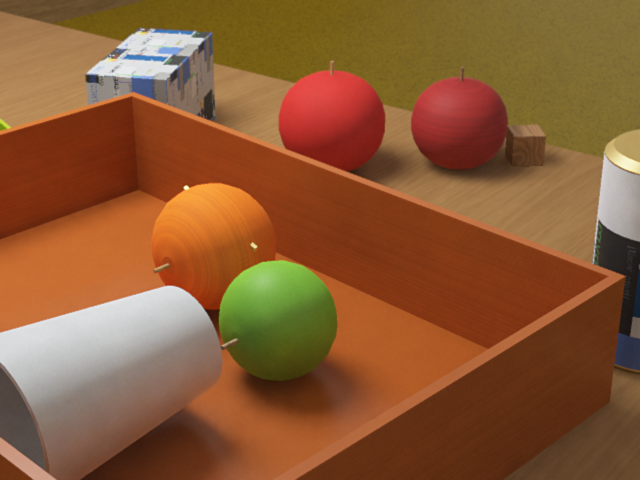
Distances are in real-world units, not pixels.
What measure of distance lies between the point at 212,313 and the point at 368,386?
0.119 m

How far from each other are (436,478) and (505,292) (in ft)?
0.507

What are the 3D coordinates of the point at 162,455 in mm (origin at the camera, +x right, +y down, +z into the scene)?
(-77, 105, 586)

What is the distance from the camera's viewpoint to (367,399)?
630 millimetres

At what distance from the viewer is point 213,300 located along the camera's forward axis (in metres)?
0.689

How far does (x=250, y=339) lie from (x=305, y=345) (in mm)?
28

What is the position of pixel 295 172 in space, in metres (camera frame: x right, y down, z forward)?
(-0.015, -0.042, 0.746)

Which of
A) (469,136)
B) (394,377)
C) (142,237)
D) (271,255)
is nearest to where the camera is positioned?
(394,377)

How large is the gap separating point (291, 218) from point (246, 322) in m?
0.160

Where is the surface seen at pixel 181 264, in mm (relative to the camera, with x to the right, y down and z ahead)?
(-78, 14, 679)

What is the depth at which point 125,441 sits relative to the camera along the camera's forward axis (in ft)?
1.814

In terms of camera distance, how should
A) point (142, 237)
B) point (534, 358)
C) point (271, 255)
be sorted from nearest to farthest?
point (534, 358), point (271, 255), point (142, 237)

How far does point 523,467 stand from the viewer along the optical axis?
58.3cm

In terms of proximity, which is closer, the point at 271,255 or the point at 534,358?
the point at 534,358

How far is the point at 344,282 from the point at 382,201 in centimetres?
7.1

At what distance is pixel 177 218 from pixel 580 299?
0.768 ft

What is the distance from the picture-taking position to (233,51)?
4026mm

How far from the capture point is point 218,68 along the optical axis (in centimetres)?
114.3

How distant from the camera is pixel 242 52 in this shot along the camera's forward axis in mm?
4016

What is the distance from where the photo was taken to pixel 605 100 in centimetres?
358.4

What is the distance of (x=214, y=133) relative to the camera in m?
0.792

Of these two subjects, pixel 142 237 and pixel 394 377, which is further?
pixel 142 237

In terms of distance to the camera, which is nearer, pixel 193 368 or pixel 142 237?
pixel 193 368
